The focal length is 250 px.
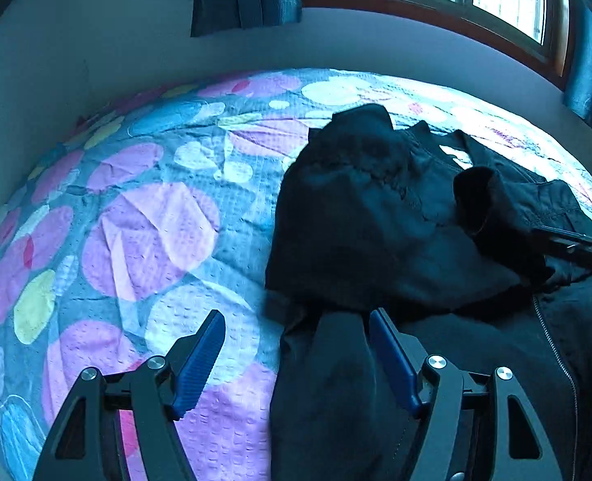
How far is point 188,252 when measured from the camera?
8.00 inches

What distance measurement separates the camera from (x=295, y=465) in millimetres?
92

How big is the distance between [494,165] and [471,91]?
620 mm

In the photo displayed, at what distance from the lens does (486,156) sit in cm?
29.5

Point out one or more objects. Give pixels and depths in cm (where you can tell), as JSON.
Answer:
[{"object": "bedspread", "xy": [155, 229], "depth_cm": 21.9}, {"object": "wall", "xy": [94, 45]}, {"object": "jacket", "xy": [379, 229], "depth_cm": 15.2}, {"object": "curtains", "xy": [245, 4]}]

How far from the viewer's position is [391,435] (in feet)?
0.33

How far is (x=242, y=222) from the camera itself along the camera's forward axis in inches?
9.01

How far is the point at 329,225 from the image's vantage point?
0.508 ft

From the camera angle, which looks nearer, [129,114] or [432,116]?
[432,116]

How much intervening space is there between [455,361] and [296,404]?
0.333 ft

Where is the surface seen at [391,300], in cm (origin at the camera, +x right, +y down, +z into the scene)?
(6.0, 3.7, 14.8)

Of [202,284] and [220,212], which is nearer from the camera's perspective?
[202,284]

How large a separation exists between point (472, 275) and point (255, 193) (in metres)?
0.21

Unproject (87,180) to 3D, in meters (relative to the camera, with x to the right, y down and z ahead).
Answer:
(-0.331, -0.099, 0.292)

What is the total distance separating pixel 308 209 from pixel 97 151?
46.6 cm

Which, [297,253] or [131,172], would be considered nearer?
[297,253]

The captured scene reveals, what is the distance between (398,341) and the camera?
84mm

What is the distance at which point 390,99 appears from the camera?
1.380ft
